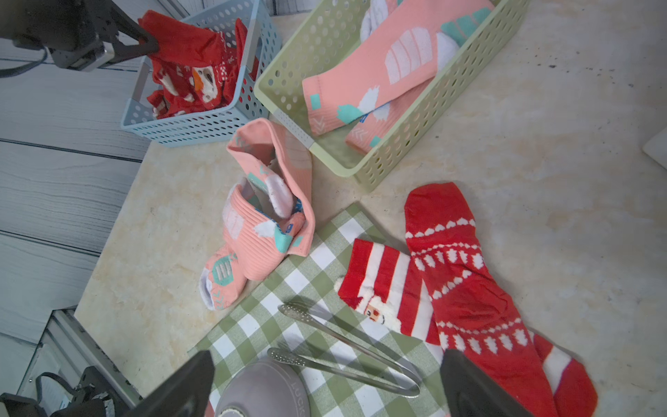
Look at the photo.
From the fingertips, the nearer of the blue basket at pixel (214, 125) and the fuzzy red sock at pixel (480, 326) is the fuzzy red sock.
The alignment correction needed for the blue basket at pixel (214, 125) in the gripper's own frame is 196 mm left and 48 mm up.
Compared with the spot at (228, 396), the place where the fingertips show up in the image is higher.
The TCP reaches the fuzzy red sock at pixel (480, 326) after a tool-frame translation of 139 mm right, 89 mm down and 91 mm forward.
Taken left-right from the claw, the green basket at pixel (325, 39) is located 9 mm left.
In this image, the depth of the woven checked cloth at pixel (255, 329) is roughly 322 mm.
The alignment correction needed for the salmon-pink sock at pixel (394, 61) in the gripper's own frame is 78 mm right and 124 mm up.
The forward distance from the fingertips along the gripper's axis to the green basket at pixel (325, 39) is 349 mm.
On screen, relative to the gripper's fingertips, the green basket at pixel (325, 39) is higher.
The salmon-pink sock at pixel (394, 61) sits 312 mm from the gripper's fingertips.
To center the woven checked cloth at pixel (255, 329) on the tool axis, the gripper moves 103 mm left and 179 mm down.
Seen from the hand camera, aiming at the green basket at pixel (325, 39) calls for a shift up.
